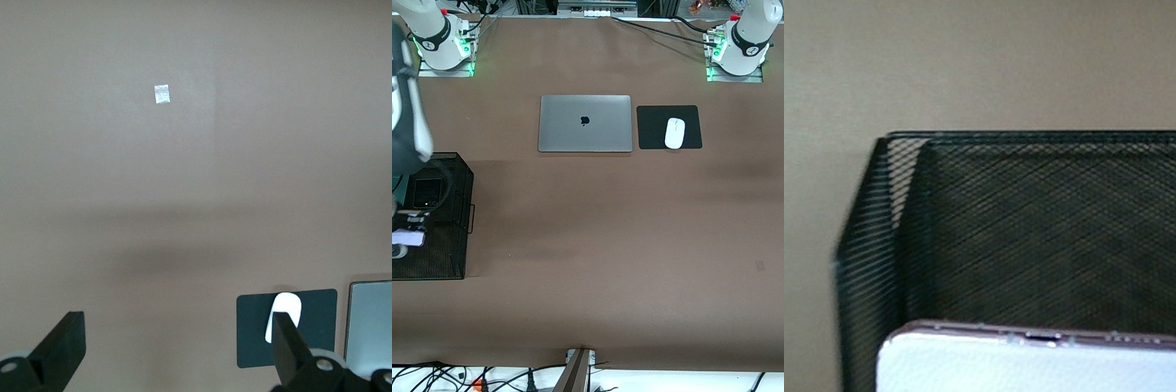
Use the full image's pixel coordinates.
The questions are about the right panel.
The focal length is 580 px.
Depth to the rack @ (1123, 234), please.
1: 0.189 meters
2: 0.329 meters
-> 2
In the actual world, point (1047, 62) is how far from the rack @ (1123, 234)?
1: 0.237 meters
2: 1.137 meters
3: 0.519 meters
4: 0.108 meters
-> 4
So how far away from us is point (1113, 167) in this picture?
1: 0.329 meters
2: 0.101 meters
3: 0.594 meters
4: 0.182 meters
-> 1
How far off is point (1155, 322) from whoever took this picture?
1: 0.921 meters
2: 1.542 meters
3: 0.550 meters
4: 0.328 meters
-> 4
